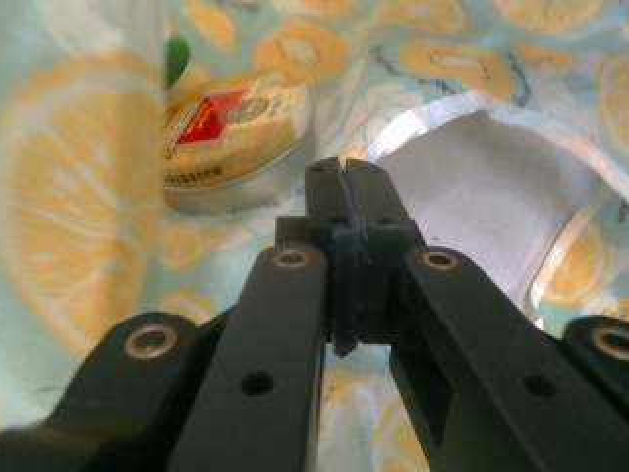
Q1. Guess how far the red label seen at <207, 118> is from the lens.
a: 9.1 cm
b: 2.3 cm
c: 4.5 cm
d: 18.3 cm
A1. d

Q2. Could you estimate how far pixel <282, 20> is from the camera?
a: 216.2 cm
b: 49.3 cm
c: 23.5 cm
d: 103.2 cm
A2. c

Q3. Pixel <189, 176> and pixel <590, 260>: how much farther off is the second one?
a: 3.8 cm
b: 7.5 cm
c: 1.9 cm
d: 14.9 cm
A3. a

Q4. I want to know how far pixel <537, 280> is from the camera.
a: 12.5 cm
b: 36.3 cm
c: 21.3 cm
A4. c

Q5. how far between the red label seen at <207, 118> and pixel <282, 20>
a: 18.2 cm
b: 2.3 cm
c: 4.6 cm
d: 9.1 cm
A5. d

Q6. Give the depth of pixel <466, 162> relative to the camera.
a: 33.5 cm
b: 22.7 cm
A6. b

